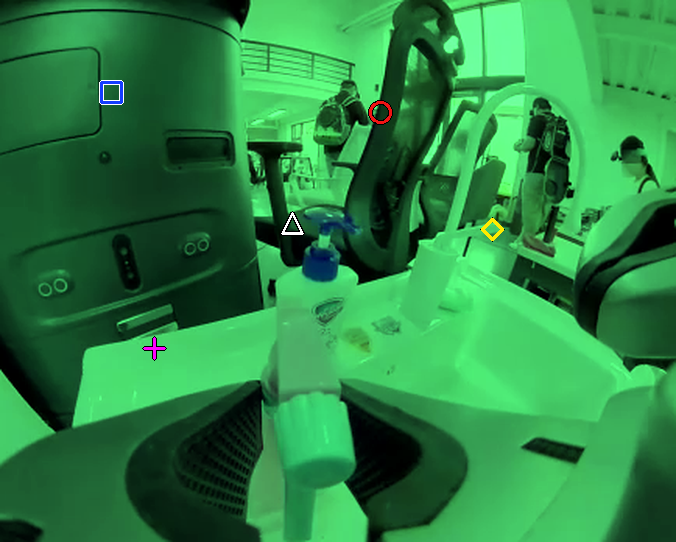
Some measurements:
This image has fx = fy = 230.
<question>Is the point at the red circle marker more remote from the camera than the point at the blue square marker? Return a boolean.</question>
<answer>True</answer>
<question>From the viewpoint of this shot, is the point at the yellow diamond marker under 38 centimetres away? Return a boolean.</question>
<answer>True</answer>
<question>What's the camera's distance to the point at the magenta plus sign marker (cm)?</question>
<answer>19.6 centimetres.</answer>
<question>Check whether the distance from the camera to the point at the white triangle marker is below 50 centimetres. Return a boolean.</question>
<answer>False</answer>
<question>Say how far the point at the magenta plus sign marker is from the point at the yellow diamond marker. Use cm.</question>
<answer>39.9 centimetres.</answer>
